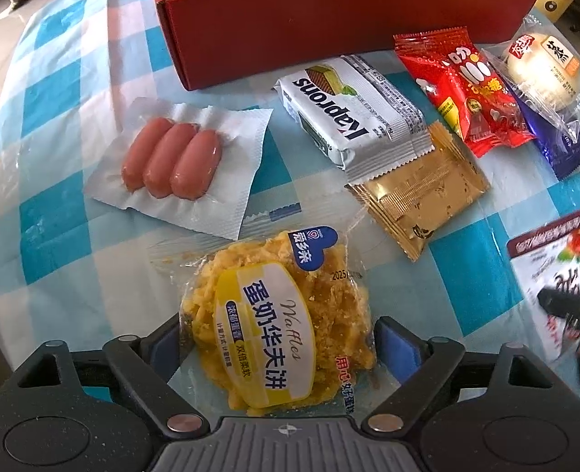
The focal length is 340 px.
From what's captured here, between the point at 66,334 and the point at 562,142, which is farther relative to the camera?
the point at 562,142

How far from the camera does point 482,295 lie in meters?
0.158

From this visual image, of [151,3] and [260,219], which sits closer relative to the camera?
[260,219]

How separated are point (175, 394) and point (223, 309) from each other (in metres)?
0.049

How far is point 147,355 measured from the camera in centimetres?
9.9

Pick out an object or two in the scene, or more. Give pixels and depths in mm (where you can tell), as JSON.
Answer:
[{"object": "blue-and-white checked tablecloth", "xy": [60, 210], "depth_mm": 161}, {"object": "sausage pack", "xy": [179, 164], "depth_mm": 151}, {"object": "clear-wrapped yellow waffle cake pack", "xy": [274, 319]}]

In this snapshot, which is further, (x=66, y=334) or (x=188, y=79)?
(x=188, y=79)

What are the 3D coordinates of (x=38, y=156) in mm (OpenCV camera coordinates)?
(-162, -53, 172)

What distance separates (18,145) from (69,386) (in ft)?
0.668

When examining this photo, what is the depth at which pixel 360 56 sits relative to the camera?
17.9 centimetres

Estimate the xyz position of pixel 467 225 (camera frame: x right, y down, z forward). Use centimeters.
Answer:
(9.7, -0.6, 16.8)

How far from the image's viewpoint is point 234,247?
131mm

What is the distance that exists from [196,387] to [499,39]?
0.328 metres

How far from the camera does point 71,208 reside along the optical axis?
6.35 inches

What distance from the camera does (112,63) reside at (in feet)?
0.631

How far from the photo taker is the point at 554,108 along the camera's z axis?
0.156m

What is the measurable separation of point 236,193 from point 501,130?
6.31 inches

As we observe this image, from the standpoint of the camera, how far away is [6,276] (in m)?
0.151
